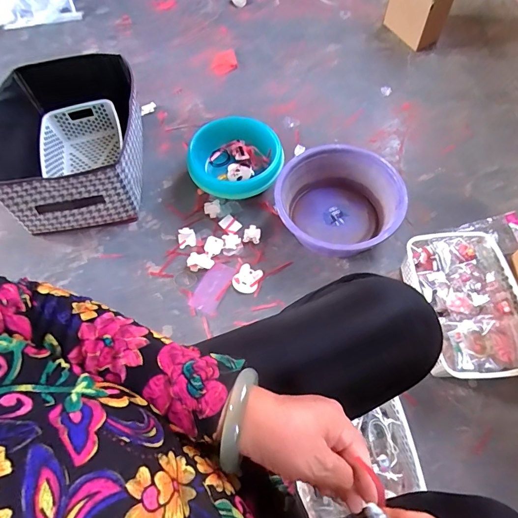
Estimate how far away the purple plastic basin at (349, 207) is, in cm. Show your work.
Endpoints: (273, 198), (408, 198)
Actual span ≈ 32.3 cm
Span in pixels = 408 − 273 = 135 px
Focal length ≈ 380 px
Depth = focal length × actual span ÷ span in pixels = 380 × 32.3 ÷ 135 = 90.9 cm
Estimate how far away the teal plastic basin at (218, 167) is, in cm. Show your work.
Endpoints: (186, 158), (284, 158)
Actual span ≈ 25.2 cm
Span in pixels = 284 − 186 = 98 px
Depth = focal length × actual span ÷ span in pixels = 380 × 25.2 ÷ 98 = 97.7 cm
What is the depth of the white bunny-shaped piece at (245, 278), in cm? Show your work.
Endpoints: (249, 264), (237, 291)
Actual span ≈ 6.8 cm
Span in pixels = √((249 − 237)² + (291 − 264)²) = 30 px
Depth = focal length × actual span ÷ span in pixels = 380 × 6.8 ÷ 30 = 86.1 cm
